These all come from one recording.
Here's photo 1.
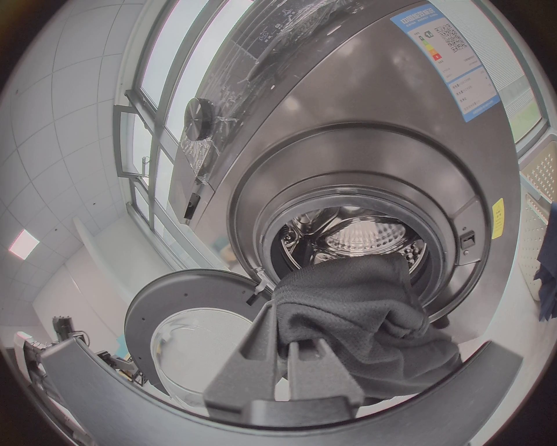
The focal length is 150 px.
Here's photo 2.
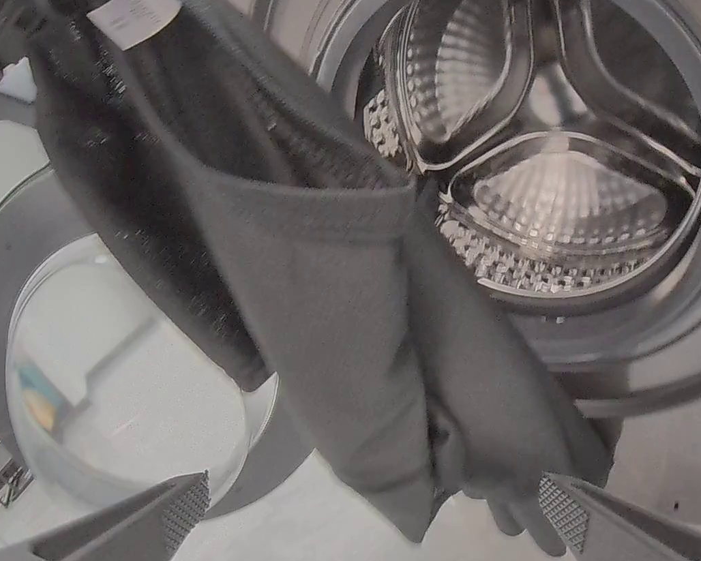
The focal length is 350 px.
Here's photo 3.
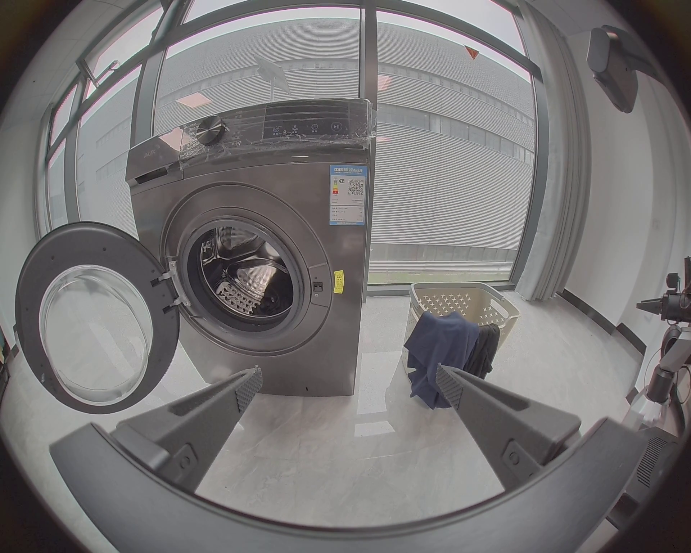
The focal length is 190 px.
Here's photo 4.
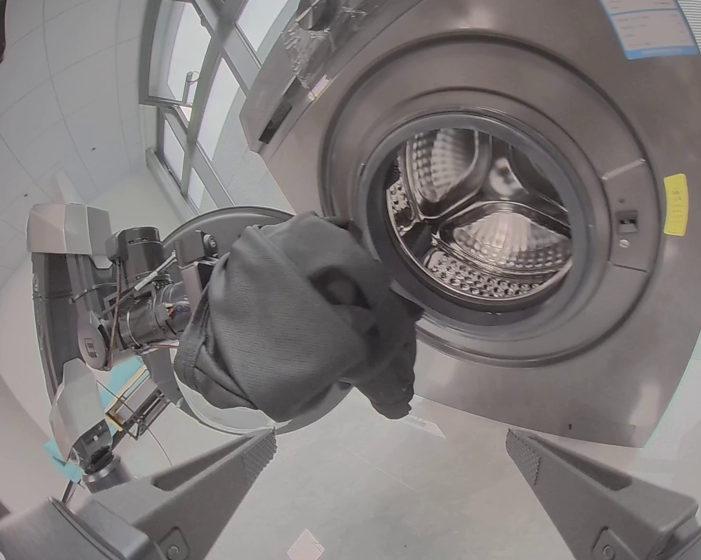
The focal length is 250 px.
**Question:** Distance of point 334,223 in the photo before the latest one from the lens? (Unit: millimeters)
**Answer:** Roughly 341 mm

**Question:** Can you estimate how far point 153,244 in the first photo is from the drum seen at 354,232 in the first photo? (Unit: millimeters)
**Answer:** Roughly 4116 mm

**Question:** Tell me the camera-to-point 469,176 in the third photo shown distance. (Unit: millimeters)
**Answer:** Roughly 1015 mm

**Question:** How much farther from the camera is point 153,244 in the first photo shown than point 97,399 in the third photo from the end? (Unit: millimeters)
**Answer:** 2626 mm

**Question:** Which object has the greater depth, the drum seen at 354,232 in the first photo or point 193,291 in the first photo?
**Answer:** The drum seen at 354,232 in the first photo

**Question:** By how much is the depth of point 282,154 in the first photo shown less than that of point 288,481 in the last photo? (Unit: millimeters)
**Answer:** 464 mm

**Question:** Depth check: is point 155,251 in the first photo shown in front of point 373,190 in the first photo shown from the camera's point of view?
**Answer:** No

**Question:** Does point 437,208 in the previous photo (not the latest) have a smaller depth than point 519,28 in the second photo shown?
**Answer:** No

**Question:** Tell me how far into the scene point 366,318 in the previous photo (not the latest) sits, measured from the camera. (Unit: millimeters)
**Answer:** Roughly 1037 mm

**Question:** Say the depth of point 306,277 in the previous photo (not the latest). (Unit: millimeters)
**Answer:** Roughly 397 mm

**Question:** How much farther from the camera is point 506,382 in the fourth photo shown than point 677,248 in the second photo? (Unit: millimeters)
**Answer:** 149 mm

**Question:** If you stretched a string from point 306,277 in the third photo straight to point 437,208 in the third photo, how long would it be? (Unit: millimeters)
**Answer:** Roughly 1076 mm

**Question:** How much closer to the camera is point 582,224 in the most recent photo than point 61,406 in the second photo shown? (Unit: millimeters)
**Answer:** 138 mm

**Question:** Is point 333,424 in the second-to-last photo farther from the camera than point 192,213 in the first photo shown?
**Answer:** Yes

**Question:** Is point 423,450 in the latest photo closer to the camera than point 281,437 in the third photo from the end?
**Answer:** No

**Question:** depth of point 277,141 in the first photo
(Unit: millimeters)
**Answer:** Roughly 150 mm

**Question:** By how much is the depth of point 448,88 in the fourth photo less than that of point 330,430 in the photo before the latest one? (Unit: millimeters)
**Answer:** 294 mm

